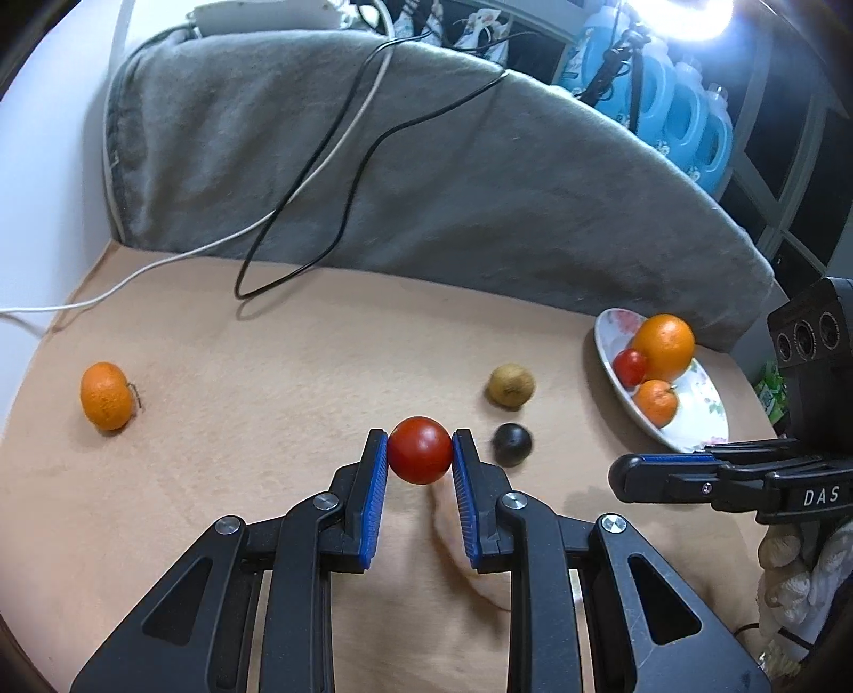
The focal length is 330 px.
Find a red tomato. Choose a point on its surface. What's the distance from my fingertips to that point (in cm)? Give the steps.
Where the fingertips would meet: at (420, 439), depth: about 13.1 cm
Red tomato: at (419, 443), depth: about 11.6 cm
Forward = object depth - fingertip depth = 11.6 - 13.1 = -1.5 cm
Right of the fingertips: about 0.0 cm
Down from the fingertips: about -0.2 cm
Distance = sqrt(forward^2 + right^2 + down^2) = sqrt((-1.5)^2 + 0.0^2 + (-0.2)^2) = 1.5 cm
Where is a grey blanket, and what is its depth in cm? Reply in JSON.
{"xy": [522, 193], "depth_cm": 22.2}
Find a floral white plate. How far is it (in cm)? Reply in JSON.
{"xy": [697, 427], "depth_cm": 22.4}
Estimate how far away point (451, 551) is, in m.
0.128
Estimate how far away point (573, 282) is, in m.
0.289
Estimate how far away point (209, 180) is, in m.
0.186
